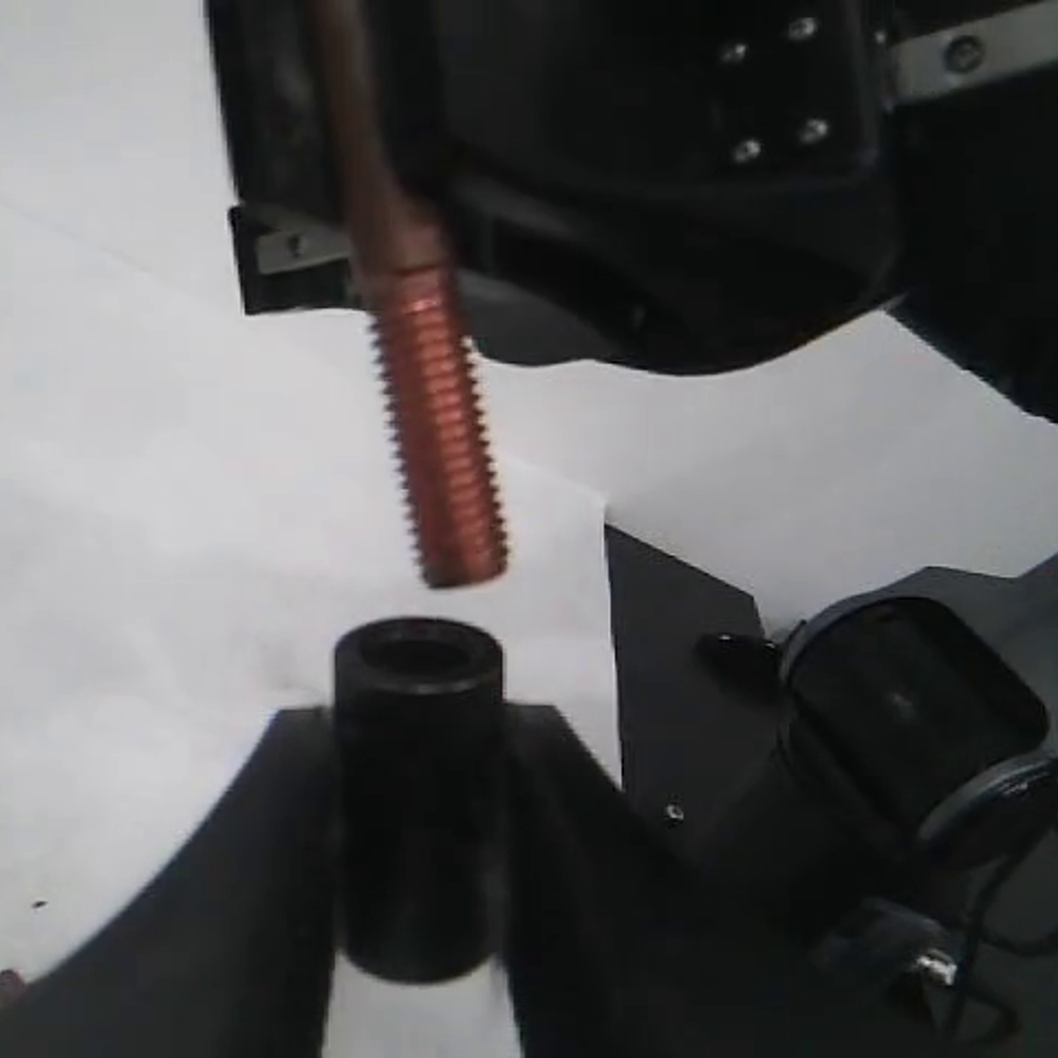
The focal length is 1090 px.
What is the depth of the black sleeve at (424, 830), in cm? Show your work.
Real span ≈ 3.5 cm
Edge pixels: (415, 617), (431, 983)
Span in pixels = √((431 - 415)² + (983 - 617)²) = 366 px
Depth = focal length · real span / span in pixels = 1090 · 3.5 / 366 = 10.4 cm
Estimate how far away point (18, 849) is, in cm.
35.3
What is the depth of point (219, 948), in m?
0.073
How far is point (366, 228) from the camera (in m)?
0.107
